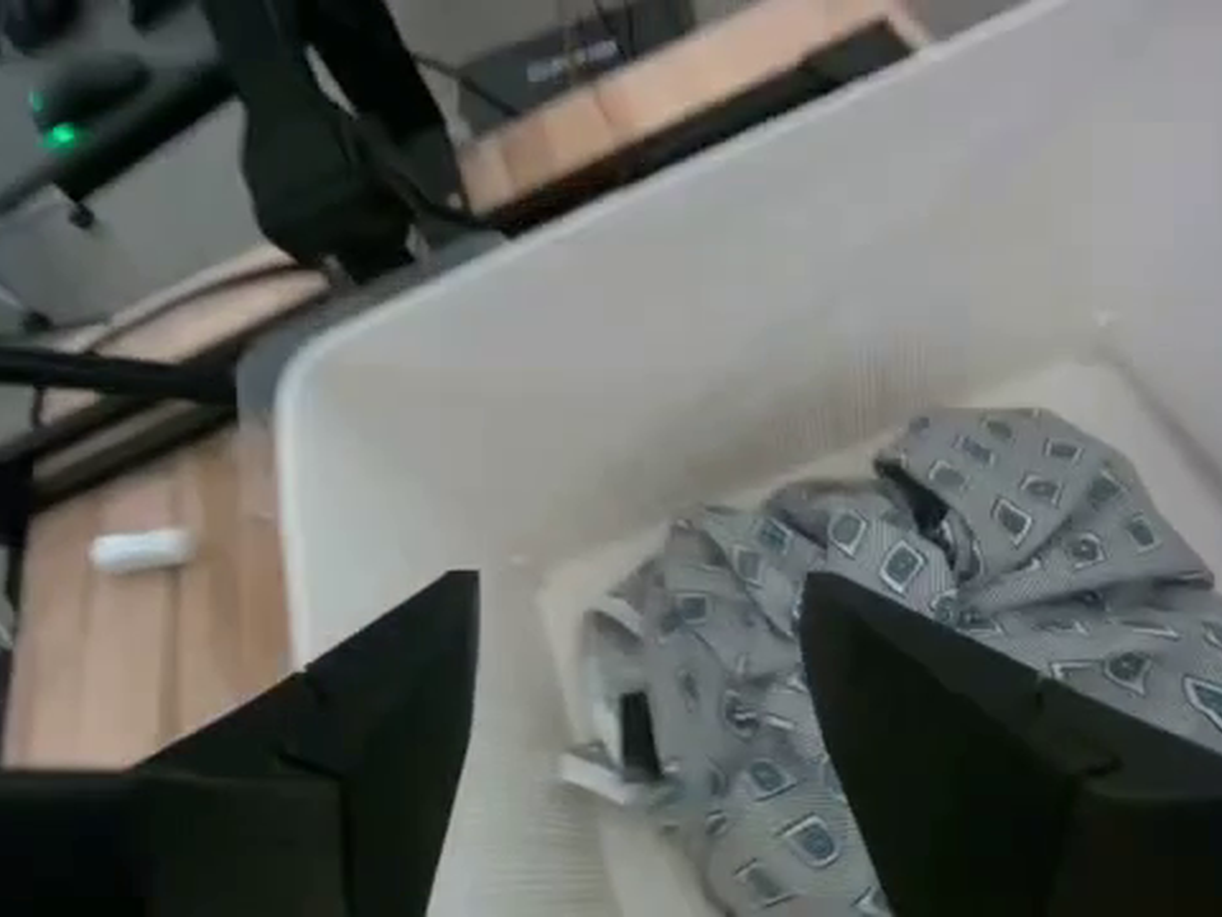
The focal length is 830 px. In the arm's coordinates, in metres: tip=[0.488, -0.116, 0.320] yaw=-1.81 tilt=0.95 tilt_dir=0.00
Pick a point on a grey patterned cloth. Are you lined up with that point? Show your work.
Grey patterned cloth: at (1006, 533)
Spot straight below the gripper: (792, 827)
Gap right in the image ~ 0.094 m
Gap up in the image ~ 0.100 m
Image right, in the arm's axes = (cos(yaw), sin(yaw)) = (cos(-1.81), sin(-1.81)) = (-0.237, -0.972)
Image up, in the arm's axes = (-sin(yaw), cos(yaw)) = (0.972, -0.237)
Move = gap right * image right + gap up * image up = 0.094 * (-0.237, -0.972) + 0.100 * (0.972, -0.237) = (0.075, -0.115) m
New position = tip + move = (0.488, -0.116) + (0.075, -0.115) = (0.563, -0.231) m
Distance to move = sqrt(0.075**2 + (-0.115)**2) = 0.137 m
Lined up (within 0.02 m)? 0.137 >= 0.02, so no
